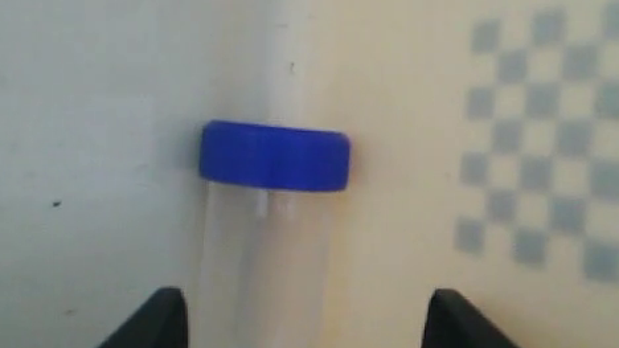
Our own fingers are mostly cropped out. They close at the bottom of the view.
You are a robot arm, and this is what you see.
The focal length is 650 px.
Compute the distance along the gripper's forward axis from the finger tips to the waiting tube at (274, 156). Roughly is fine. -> Only counting the approach direction, the waiting tube at (274, 156) is forward of the fingertip plane by 2 cm.
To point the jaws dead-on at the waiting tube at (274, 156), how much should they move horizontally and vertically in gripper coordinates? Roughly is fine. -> To line the gripper up with the waiting tube at (274, 156) in its own frame, it should move 1 cm to the left and 3 cm up.
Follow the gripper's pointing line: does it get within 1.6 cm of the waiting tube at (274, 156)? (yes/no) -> no
